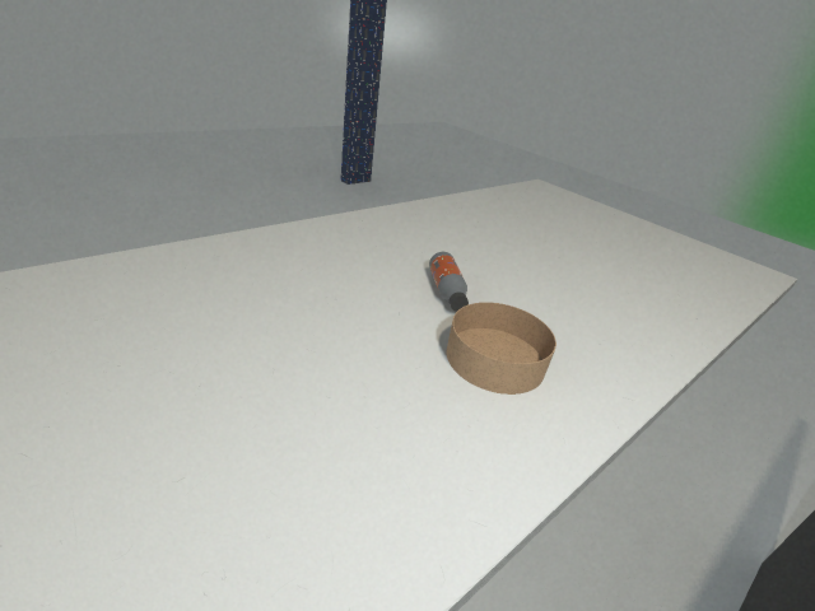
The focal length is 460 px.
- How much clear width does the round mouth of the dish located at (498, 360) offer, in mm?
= 145
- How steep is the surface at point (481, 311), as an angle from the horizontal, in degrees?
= 90
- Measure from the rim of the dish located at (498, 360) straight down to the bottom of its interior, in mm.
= 48
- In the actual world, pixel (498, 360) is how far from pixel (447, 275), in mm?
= 237
